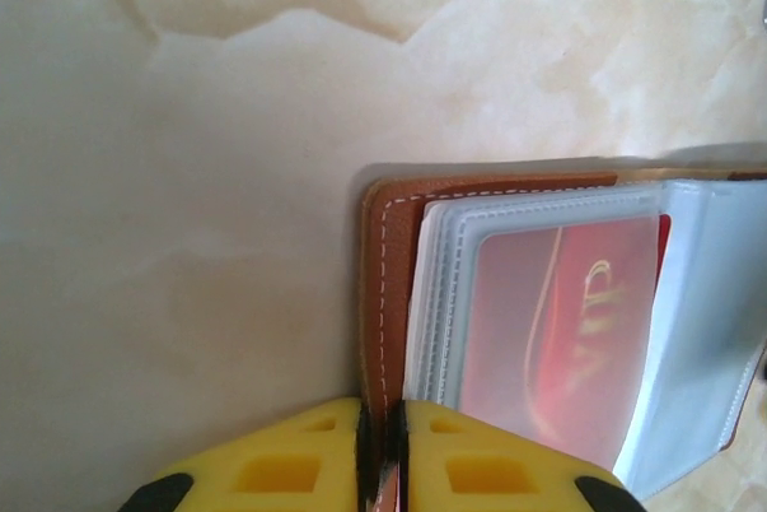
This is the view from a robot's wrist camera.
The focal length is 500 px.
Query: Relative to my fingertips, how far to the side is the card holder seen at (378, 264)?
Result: 0.1 cm to the left.
